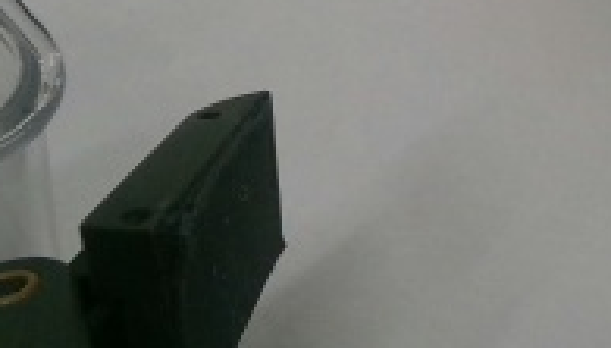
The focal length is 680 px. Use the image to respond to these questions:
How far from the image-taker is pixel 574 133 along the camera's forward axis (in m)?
0.178

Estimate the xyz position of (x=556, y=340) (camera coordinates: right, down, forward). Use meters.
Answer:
(0.055, 0.037, 0.146)

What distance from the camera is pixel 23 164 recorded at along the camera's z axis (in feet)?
0.477

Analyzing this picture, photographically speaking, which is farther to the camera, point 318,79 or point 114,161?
point 318,79

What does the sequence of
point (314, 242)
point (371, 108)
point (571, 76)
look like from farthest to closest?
point (571, 76), point (371, 108), point (314, 242)

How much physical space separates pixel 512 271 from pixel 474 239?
11 mm

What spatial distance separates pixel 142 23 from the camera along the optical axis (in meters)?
0.169

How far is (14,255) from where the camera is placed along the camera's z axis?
134mm

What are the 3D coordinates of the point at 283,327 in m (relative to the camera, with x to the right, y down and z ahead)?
(-0.003, 0.030, 0.137)

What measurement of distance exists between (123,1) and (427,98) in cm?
7.7

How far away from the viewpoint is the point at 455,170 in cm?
16.4

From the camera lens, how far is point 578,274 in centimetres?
15.5

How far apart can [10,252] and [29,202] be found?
0.011m

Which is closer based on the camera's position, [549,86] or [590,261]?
[590,261]

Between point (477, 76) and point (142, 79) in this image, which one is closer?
point (142, 79)

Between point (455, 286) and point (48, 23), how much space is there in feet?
0.355

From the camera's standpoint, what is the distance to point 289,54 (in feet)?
0.567

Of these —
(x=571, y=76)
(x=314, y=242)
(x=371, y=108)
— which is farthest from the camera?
(x=571, y=76)

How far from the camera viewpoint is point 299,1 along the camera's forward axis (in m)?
0.182

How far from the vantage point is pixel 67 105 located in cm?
15.4

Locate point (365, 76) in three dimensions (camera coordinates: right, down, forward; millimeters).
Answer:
(16, -25, 173)

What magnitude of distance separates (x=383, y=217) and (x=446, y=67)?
51 mm

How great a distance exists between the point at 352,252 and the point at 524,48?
0.285 ft
